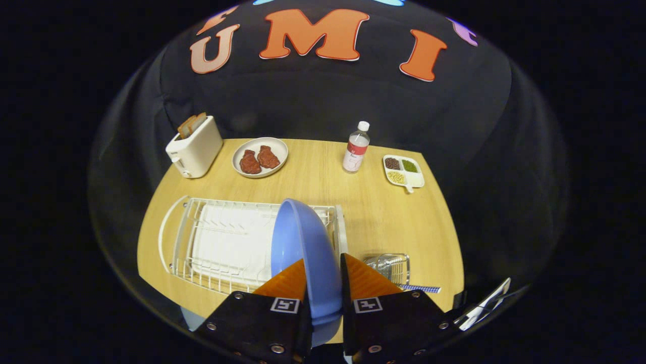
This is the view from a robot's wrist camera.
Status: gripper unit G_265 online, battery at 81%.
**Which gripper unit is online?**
G_265

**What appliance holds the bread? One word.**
Toaster

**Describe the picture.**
A gripper holds a blue dish over a white rack on a wooden table, with a toaster, a plate of food, a bottle and a divided dish behind it, and colourful letters on a dark backdrop.

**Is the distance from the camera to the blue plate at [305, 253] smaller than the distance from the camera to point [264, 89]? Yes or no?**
Yes.

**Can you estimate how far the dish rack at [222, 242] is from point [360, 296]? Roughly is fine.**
About 38 cm.

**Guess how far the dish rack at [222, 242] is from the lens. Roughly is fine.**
About 33 cm.

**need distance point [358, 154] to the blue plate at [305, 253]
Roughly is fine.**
About 38 cm.

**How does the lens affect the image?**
Fisheye distortion with dark edges

